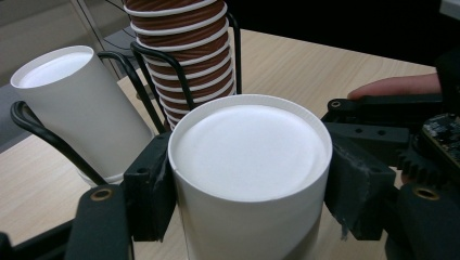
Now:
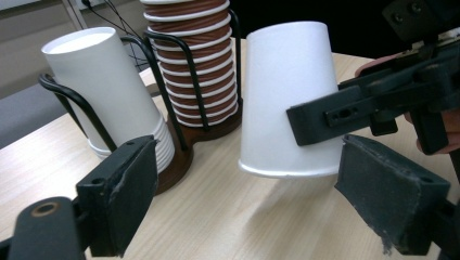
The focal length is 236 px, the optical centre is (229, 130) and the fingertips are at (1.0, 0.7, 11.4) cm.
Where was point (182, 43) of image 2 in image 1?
[172, 60]
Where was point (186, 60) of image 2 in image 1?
[176, 76]
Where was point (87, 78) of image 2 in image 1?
[63, 112]
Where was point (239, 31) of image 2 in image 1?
[238, 27]
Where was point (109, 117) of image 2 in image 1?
[92, 152]
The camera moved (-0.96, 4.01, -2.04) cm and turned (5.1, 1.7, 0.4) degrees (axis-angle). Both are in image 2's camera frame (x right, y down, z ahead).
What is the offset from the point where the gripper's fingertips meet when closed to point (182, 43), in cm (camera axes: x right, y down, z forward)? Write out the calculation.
Same point in image 1: (172, 60)
Lens distortion: small
Without the rotation = (172, 60) rotated by (-5.1, -1.7, -0.4) degrees = (165, 82)
Disparity in y = 82 - 43 = 39 px
Pixels from centre = 82 - 130 = -48 px
Depth = (focal length * move down - pixels from centre * move ahead) / disparity = (236 * 4.01 - (-48) * (-2.04)) / 39 = (946.36 - 97.92) / 39 = 848.44 / 39 = 21.8 cm
Right of the camera = (x - centre x) * depth / focal length = (182 - 229) * 21.8 / 236 = -4.3 cm
Down from the camera = (y - centre y) * depth / focal length = (43 - 130) * 21.8 / 236 = -8.0 cm
Offset = (right, down, depth) - fingertips = (-4.3, -8.0, 21.8) - (1.0, 0.7, 11.4) = (-5.3, -8.7, 10.4) cm
If I closed now, would that point be between the fingertips? no
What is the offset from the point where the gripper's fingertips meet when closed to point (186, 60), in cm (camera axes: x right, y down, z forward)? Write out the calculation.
Same point in image 1: (176, 76)
Lens distortion: small
Without the rotation = (176, 76) rotated by (-5.1, -1.7, -0.4) degrees = (169, 98)
Disparity in y = 98 - 60 = 38 px
Pixels from centre = 98 - 130 = -32 px
Depth = (focal length * move down - pixels from centre * move ahead) / disparity = (236 * 4.01 - (-32) * (-2.04)) / 38 = (946.36 - 65.28) / 38 = 881.08 / 38 = 23.2 cm
Right of the camera = (x - centre x) * depth / focal length = (186 - 229) * 23.2 / 236 = -4.2 cm
Down from the camera = (y - centre y) * depth / focal length = (60 - 130) * 23.2 / 236 = -6.9 cm
Offset = (right, down, depth) - fingertips = (-4.2, -6.9, 23.2) - (1.0, 0.7, 11.4) = (-5.2, -7.6, 11.8) cm
If I closed now, would that point be between the fingertips? no
